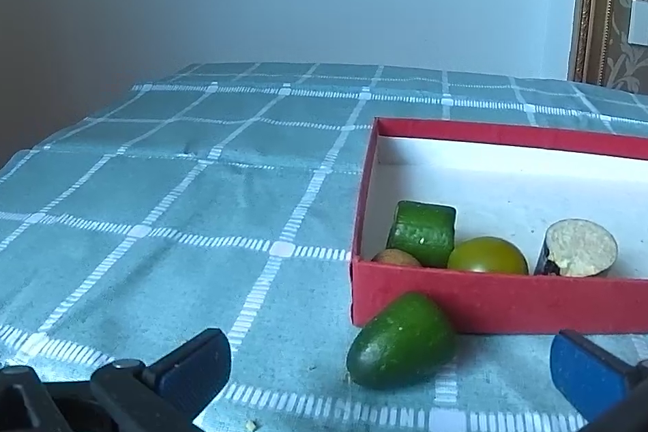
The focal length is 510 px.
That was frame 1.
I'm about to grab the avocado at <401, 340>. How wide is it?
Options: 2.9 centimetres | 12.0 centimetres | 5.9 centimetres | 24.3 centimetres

2.9 centimetres

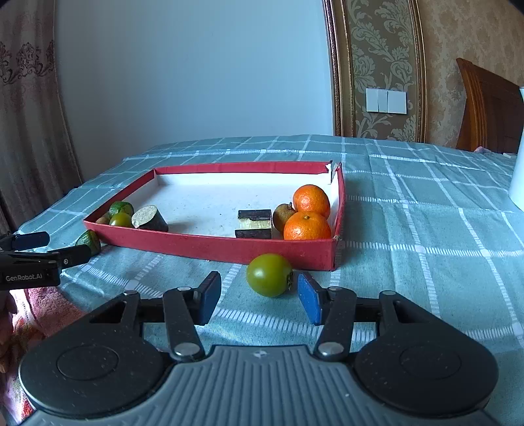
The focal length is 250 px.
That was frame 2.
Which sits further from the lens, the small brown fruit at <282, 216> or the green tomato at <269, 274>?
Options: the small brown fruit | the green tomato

the small brown fruit

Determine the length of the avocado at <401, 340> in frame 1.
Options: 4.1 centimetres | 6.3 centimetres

4.1 centimetres

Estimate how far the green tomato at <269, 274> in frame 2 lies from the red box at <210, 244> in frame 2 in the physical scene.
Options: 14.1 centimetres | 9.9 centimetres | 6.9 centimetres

6.9 centimetres

